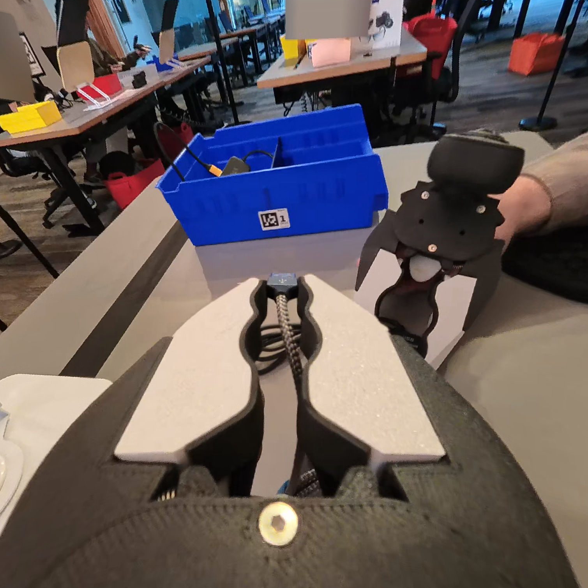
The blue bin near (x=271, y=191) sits 0.4m from the camera.
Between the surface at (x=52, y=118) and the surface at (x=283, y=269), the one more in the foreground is the surface at (x=283, y=269).
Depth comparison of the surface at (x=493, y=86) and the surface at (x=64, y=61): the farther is the surface at (x=493, y=86).
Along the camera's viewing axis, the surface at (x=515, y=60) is 3.7m out.
